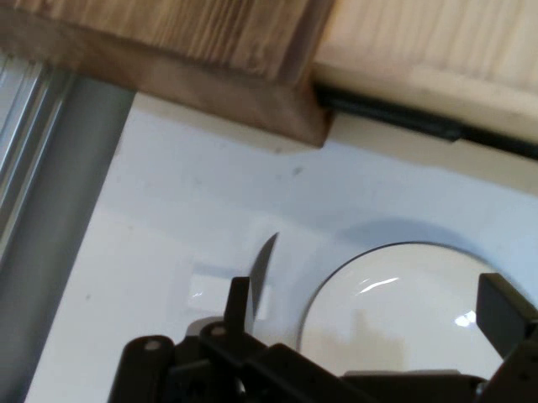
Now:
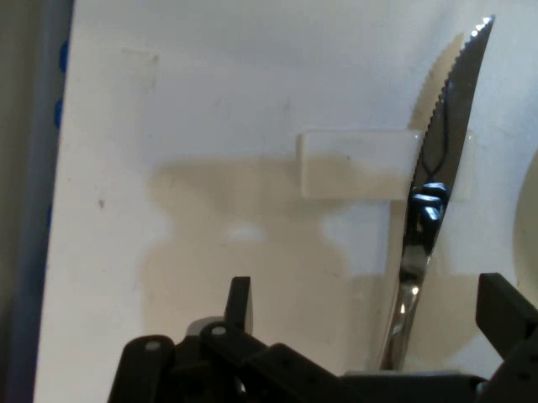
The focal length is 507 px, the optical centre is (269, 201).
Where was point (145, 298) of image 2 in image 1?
[89, 362]
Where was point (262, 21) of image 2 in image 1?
[183, 219]
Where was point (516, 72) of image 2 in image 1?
[298, 263]
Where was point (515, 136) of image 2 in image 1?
[295, 296]
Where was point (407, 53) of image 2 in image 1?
[249, 245]
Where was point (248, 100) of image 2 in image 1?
[168, 257]
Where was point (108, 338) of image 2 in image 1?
[63, 384]
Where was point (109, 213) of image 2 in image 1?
[83, 309]
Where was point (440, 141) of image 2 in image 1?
[252, 292]
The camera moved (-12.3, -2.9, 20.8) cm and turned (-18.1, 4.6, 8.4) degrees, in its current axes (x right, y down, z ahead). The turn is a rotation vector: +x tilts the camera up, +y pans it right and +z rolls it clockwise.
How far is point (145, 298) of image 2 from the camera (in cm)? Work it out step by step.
Match in image 1: (89, 362)
Lens distortion: small
Without the rotation = (89, 362) rotated by (18.1, -4.6, -8.4) degrees = (67, 226)
Parallax in x = 67 - 145 = -78 px
Pixels from centre = 67 - 269 = -202 px
Depth = (focal length * move right - pixels from centre * move ahead) / parallax = (507 * (-12.3) - (-202) * 20.8) / (-78) = (-6236.1 - (-4201.6)) / (-78) = -2034.5 / (-78) = 26.1 cm
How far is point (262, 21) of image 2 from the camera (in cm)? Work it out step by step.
Match in image 1: (183, 219)
Lens distortion: small
Without the rotation = (183, 219) rotated by (18.1, -4.6, -8.4) degrees = (128, 71)
Parallax in x = 128 - 262 = -134 px
Pixels from centre = 128 - 269 = -141 px
Depth = (focal length * move right - pixels from centre * move ahead) / parallax = (507 * (-12.3) - (-141) * 20.8) / (-134) = (-6236.1 - (-2932.8)) / (-134) = -3303.3 / (-134) = 24.7 cm
